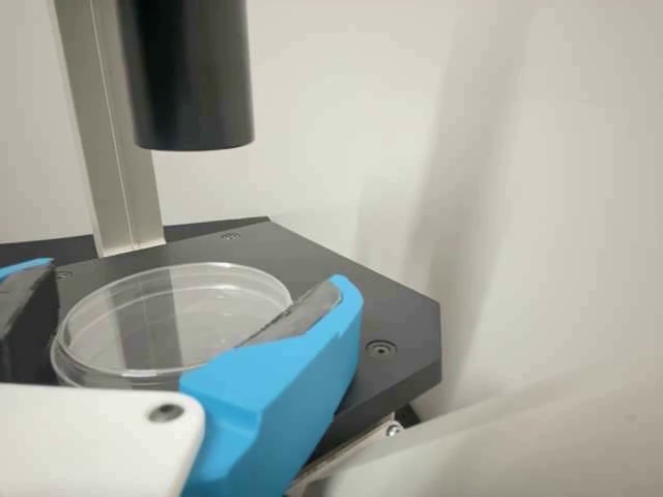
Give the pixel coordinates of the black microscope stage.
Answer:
(393, 312)

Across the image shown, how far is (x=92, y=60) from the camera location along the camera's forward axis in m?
0.256

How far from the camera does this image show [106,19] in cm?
25.6

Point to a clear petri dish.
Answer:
(171,316)
